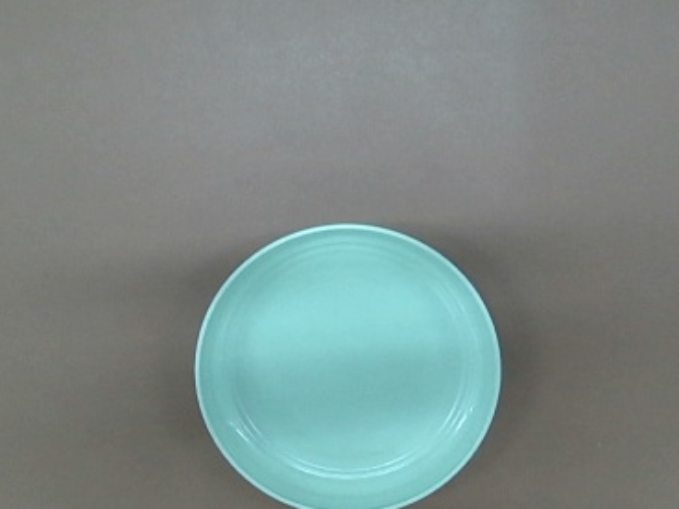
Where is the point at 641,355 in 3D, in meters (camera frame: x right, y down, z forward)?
(0.205, 0.068, 0.483)

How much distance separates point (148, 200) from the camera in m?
0.47

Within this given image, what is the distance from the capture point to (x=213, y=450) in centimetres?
49.5

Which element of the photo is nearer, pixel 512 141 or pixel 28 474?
pixel 512 141

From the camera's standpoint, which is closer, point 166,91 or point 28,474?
point 166,91

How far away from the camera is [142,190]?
470 millimetres

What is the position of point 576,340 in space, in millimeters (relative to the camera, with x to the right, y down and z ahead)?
(160, 58, 482)

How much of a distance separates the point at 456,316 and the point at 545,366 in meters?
0.07

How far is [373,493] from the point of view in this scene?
0.48 metres

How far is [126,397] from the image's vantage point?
1.610 feet

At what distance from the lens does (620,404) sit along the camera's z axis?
0.49m

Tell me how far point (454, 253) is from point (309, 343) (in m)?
0.11

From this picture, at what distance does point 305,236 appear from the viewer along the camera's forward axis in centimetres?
45.1

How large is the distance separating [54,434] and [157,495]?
0.08 m

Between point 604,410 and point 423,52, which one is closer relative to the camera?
point 423,52

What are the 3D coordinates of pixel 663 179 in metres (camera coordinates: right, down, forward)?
(0.211, -0.048, 0.465)

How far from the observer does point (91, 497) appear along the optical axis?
1.646 ft

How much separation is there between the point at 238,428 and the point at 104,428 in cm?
9.9

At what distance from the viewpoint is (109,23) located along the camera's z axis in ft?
1.49

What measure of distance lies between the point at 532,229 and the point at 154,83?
0.26 m

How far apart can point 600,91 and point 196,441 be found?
1.171 ft
